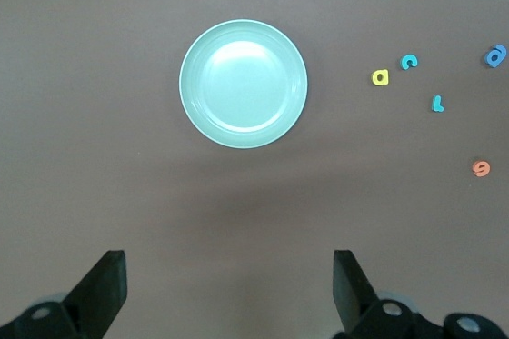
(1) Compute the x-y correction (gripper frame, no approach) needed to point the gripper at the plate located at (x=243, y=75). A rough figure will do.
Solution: left: 1 cm / up: 10 cm
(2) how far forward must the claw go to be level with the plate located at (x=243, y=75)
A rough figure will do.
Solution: 41 cm
